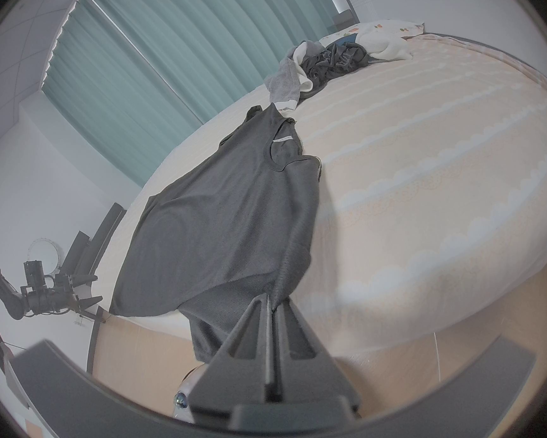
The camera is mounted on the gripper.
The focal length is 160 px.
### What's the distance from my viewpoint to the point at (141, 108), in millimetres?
It's roughly 1265mm from the lens.

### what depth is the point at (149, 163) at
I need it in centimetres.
The camera is 189.3cm from the point at (149, 163).

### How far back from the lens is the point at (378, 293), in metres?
Maybe 0.100m.

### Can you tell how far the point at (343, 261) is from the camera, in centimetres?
Roughly 12.3cm from the viewpoint.

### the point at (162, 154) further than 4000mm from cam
no

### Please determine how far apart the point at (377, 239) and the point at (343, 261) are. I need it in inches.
Best guess: 1.3in.

